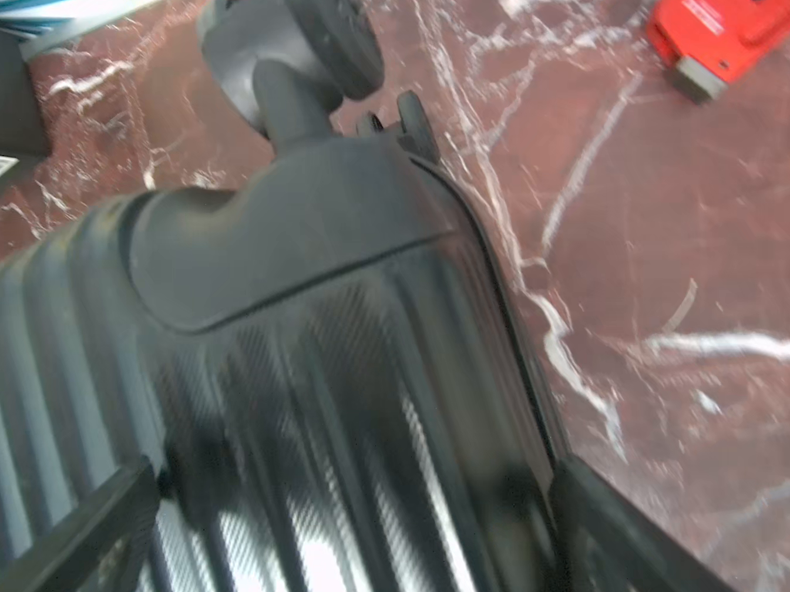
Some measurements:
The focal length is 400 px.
Input: fingertips to the red pipe wrench seen at 715,26, full move in tool frame pls
No need to be exact. Reply in plain English.
Output: Roughly 20 cm to the right, 9 cm up and 19 cm forward.
